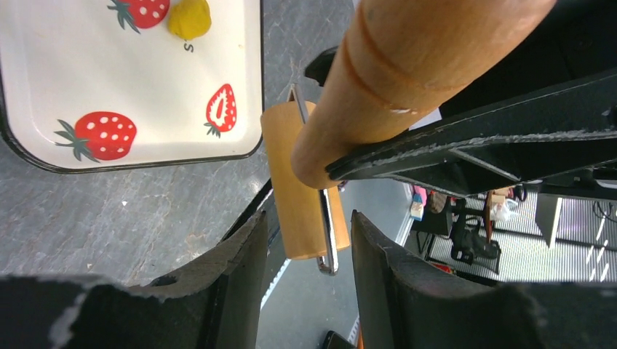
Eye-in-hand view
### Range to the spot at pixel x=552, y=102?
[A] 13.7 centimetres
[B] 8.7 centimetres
B

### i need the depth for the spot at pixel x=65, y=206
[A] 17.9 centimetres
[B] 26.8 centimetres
B

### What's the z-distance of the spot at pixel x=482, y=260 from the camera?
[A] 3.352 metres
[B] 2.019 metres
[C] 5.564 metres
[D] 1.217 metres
A

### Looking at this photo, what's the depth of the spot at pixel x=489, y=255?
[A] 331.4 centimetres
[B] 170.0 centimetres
A

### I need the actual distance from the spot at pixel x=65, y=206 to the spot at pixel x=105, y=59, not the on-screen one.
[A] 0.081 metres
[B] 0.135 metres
B

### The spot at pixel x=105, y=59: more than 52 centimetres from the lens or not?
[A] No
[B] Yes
A

